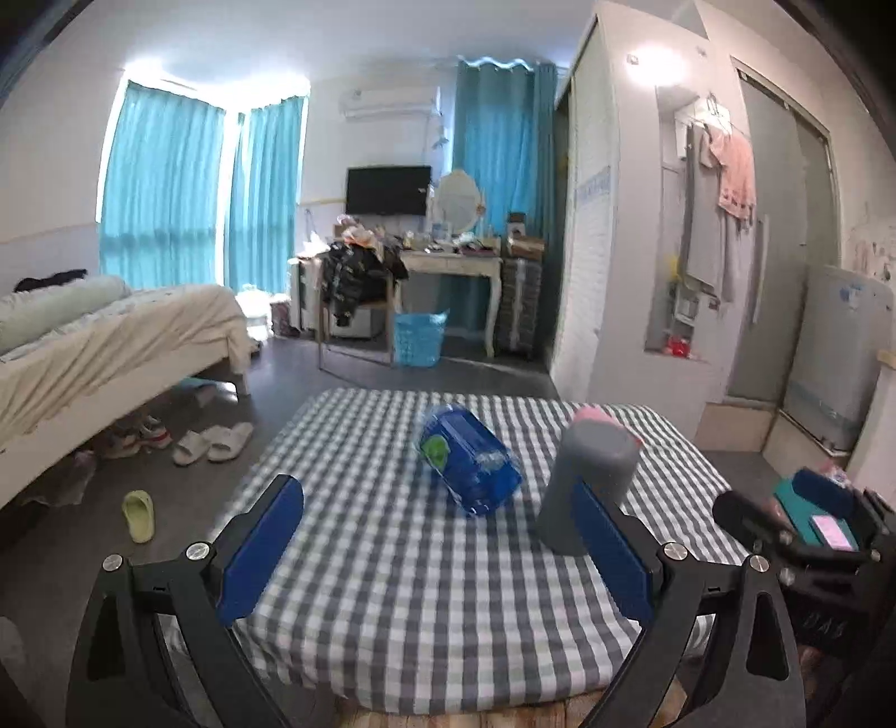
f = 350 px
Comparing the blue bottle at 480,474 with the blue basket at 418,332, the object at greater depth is the blue basket.
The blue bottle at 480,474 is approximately 0.2ft in width.
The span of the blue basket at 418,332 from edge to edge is 1.0ft.
